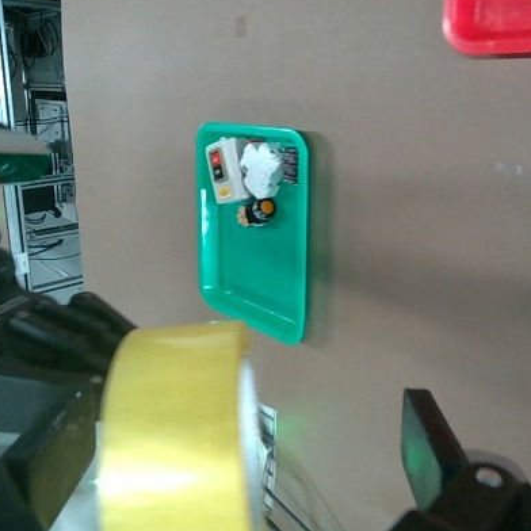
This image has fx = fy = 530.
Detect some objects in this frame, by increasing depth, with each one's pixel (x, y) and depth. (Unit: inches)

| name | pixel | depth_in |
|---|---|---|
| crumpled white paper | [262, 163] | 30.8 |
| white power switch | [222, 157] | 32.7 |
| green tray | [256, 277] | 34.8 |

